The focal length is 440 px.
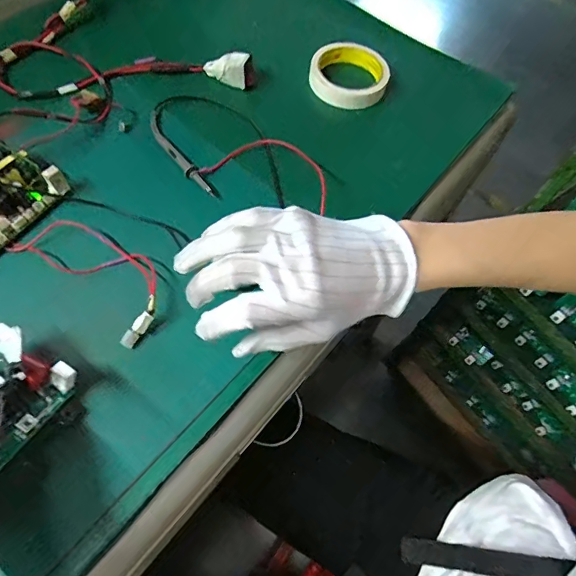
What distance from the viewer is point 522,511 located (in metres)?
0.476

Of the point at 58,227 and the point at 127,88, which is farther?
the point at 127,88

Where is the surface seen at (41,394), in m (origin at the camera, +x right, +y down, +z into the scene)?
(-0.181, 0.078, 0.326)

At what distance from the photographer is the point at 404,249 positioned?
1.067 ft

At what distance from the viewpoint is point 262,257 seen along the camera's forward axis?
29.6 centimetres

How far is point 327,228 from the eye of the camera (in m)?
0.323

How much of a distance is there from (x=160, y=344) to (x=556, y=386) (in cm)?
67.3

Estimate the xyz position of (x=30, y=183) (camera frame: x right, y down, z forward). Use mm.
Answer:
(-241, -98, 414)

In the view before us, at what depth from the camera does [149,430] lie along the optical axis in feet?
1.124

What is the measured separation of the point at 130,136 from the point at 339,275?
0.318 metres

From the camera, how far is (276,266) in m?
0.291

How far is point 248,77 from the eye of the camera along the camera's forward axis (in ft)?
1.750

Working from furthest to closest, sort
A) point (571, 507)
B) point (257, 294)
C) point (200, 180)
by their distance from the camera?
point (571, 507) > point (200, 180) > point (257, 294)

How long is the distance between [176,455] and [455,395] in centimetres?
80.9

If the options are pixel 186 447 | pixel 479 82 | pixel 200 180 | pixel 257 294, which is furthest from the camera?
pixel 479 82

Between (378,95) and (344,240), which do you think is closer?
(344,240)

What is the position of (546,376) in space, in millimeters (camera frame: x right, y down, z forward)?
(436, 149, 746)

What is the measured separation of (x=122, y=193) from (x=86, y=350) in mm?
174

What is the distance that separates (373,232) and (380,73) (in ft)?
1.074

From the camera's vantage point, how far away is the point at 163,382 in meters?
0.359

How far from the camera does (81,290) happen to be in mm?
391

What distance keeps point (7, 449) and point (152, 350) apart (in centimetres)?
11.9

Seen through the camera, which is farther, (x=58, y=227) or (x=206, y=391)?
(x=58, y=227)
